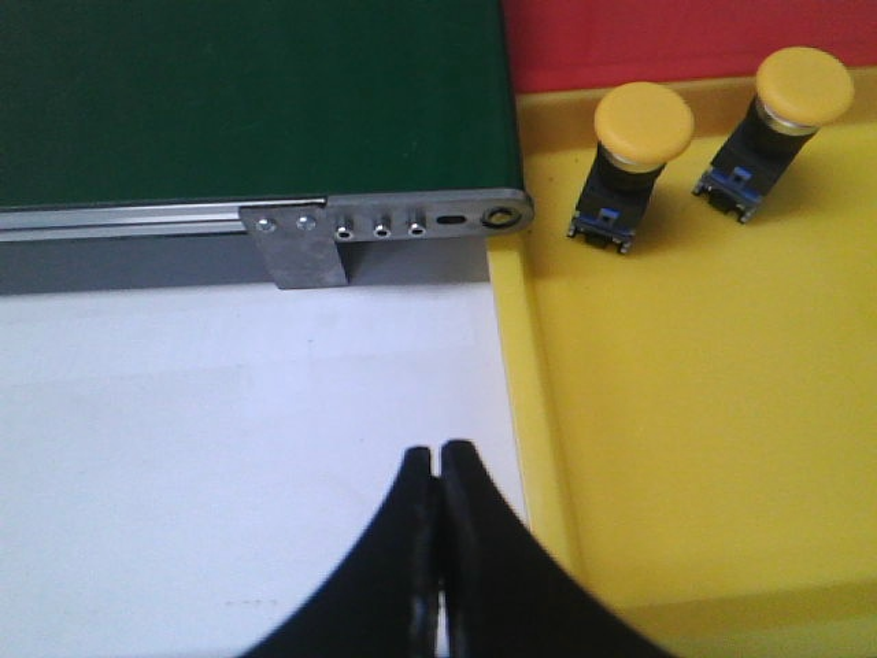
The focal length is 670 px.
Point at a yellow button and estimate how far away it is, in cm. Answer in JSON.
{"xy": [802, 82], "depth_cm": 26.8}
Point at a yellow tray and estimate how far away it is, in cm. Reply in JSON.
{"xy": [692, 373], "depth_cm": 30.1}
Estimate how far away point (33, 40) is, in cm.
28.6
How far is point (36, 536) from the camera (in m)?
0.278
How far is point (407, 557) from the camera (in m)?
0.079
